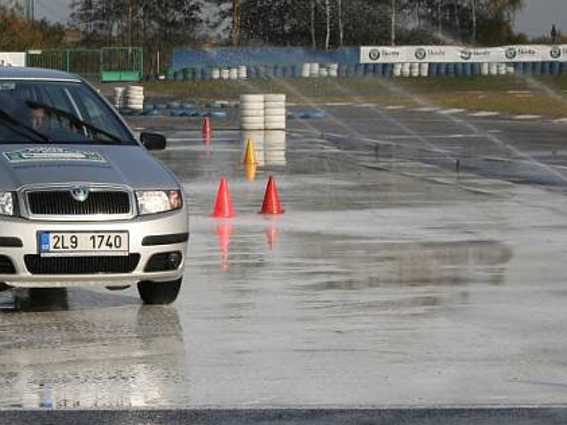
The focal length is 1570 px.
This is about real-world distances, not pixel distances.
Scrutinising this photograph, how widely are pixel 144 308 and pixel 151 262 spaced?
0.65m

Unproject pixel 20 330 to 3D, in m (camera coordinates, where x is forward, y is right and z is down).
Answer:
(9.94, -1.67, 0.75)

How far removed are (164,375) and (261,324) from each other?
1.78 meters

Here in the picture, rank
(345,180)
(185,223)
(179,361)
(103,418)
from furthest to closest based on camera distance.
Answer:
(345,180)
(185,223)
(179,361)
(103,418)

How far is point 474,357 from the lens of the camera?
909cm

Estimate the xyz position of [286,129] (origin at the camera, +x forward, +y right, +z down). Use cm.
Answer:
(4162, 7, -219)

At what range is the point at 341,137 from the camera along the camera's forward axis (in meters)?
37.4

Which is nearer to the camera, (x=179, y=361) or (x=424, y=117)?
(x=179, y=361)

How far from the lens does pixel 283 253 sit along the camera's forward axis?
13972mm

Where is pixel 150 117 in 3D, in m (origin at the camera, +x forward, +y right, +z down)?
(51.44, -4.37, -3.12)

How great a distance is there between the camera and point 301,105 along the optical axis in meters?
65.0

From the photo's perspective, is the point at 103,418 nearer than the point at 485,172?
Yes

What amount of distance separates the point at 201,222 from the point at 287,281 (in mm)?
4649

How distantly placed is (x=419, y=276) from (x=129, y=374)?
4440 mm

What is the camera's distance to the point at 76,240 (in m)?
10.0

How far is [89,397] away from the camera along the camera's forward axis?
7877 millimetres

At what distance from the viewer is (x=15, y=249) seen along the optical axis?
9942mm

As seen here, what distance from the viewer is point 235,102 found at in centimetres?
6743

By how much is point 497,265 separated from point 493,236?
2206 millimetres

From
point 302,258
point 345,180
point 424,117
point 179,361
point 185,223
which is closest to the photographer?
point 179,361

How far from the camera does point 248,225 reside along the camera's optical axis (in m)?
16.4

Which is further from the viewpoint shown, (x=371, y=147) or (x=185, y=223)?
(x=371, y=147)

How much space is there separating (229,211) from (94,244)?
23.6 ft
